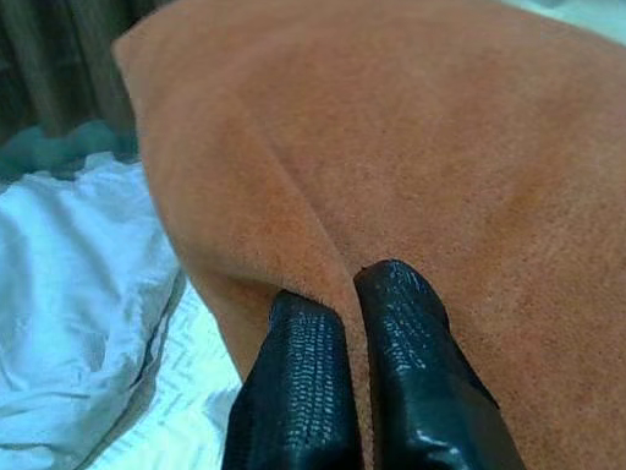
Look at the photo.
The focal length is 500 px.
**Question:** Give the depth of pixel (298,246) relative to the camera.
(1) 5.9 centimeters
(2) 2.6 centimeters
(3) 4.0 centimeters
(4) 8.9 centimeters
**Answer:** 4

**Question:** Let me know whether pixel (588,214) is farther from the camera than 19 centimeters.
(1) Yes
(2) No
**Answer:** 2

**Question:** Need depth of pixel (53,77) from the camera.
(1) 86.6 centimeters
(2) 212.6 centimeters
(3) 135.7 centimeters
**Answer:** 1

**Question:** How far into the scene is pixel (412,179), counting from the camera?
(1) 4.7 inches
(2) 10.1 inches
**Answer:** 1

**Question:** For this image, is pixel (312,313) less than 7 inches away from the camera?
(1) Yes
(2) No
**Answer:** 1

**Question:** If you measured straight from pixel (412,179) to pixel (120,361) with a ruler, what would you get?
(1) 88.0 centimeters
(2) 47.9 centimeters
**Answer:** 2

